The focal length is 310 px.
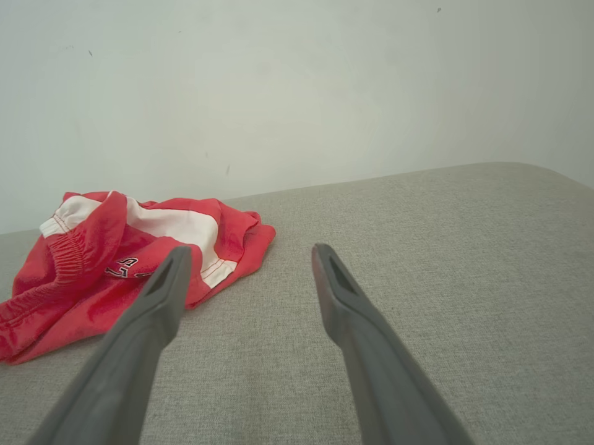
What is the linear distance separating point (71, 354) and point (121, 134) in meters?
0.49

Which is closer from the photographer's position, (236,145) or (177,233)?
(177,233)

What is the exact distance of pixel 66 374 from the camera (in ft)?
0.65

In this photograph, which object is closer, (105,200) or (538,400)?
(538,400)

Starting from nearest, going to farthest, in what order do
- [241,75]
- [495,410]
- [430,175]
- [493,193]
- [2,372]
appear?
[495,410]
[2,372]
[493,193]
[430,175]
[241,75]

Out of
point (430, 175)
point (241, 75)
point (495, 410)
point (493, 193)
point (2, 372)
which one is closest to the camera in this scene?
point (495, 410)

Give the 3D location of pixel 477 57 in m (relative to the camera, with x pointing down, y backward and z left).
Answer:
(-0.274, -0.548, -0.300)

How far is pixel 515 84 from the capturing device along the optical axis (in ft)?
1.86

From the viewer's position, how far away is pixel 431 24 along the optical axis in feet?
1.72

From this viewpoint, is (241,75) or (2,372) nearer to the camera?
(2,372)

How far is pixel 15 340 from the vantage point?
0.20 m

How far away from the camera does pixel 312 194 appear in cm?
43.4

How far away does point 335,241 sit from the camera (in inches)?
12.13

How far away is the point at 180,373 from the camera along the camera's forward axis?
0.632ft

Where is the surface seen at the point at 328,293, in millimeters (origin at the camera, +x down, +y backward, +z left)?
(21, -90, -10)

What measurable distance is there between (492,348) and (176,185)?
59.5 cm

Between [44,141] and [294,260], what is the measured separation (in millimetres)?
622

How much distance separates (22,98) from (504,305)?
2.629 ft

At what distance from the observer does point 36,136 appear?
22.30 inches

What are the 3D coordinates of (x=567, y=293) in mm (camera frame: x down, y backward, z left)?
(51, -227, -194)

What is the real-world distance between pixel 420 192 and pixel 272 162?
0.31 m

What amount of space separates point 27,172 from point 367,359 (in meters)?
0.81

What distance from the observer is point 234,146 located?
59.7cm
